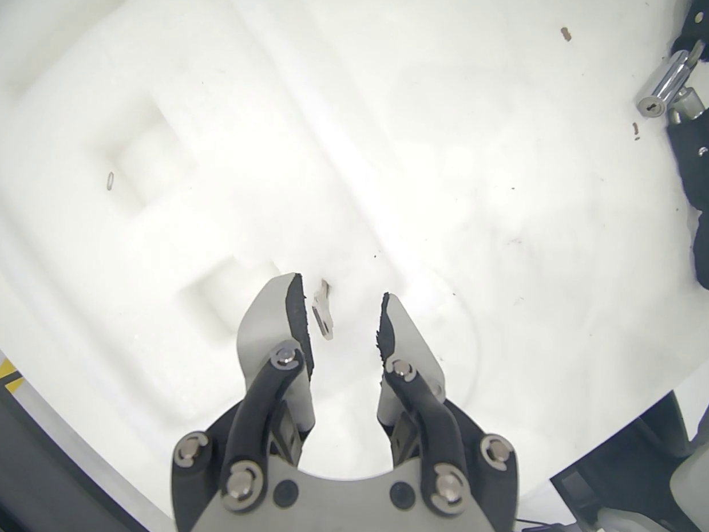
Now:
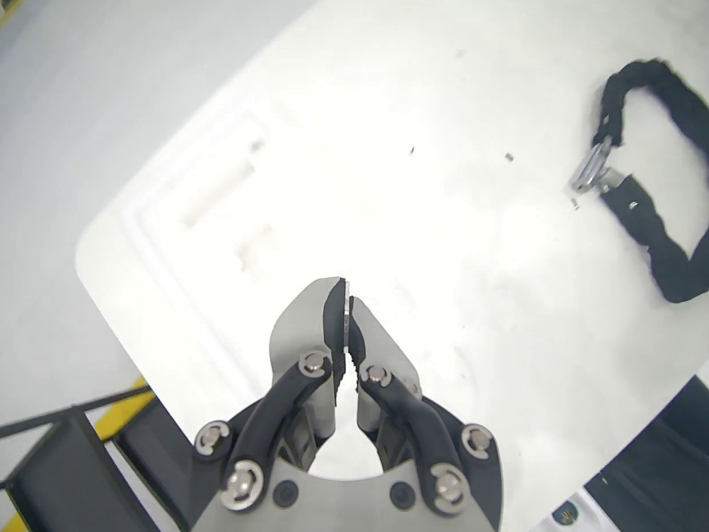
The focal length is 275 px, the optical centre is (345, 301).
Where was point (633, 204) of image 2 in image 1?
[703, 149]
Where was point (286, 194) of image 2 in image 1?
[184, 36]
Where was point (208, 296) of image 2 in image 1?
[52, 219]
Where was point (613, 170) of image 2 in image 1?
[694, 95]
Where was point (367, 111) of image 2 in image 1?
out of view
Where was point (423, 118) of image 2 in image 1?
out of view
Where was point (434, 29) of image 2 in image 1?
out of view
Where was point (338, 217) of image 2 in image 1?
[277, 89]
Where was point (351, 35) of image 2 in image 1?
out of view
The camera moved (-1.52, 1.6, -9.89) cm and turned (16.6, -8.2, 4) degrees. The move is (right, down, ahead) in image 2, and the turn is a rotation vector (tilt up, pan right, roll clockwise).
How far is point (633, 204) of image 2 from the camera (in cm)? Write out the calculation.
Match in image 1: (703, 149)
Lens distortion: too large to triangulate
Estimated depth ≈ 24.9 cm
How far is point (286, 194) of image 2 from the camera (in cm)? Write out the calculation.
Match in image 1: (184, 36)
Lens distortion: too large to triangulate
Estimated depth ≈ 30.0 cm
